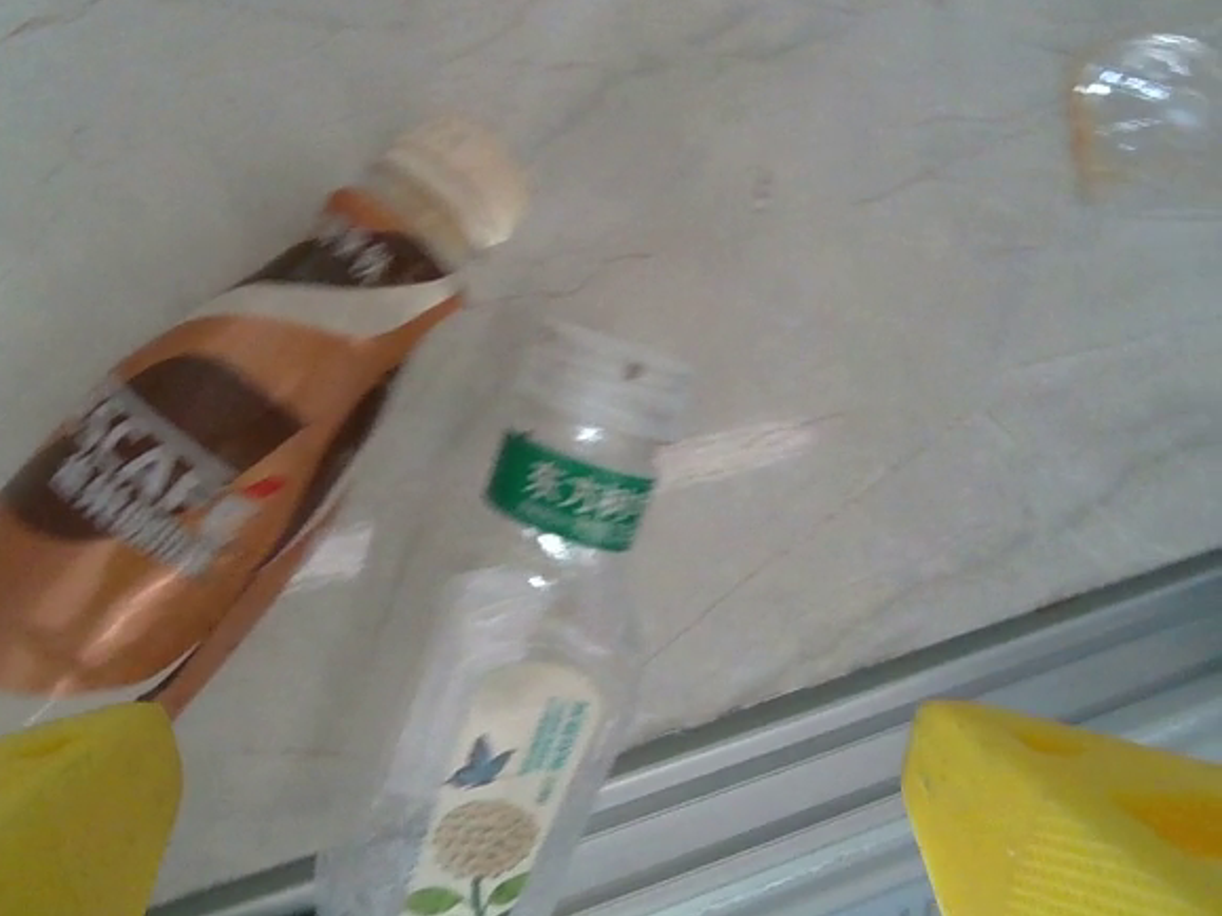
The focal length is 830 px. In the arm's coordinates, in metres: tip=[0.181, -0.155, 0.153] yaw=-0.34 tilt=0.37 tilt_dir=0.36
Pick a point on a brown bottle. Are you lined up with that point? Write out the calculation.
Brown bottle: at (136, 547)
Going straight down, the gripper lands at: (390, 459)
Offset right in the picture ≈ -0.054 m
Offset up in the picture ≈ 0.001 m
Picture right, in the arm's axes = (cos(yaw), sin(yaw)) = (cos(-0.34), sin(-0.34)) = (0.943, -0.333)
Picture up, in the arm's axes = (-sin(yaw), cos(yaw)) = (0.333, 0.943)
Move = offset right * picture right + offset up * picture up = -0.054 * (0.943, -0.333) + 0.001 * (0.333, 0.943) = (-0.051, 0.019) m
Target = tip + move = (0.181, -0.155) + (-0.051, 0.019) = (0.130, -0.136) m
Distance to move = sqrt((-0.051)^2 + 0.019^2) = 0.054 m
Lined up (within 0.02 m)? 0.054 >= 0.02, so no
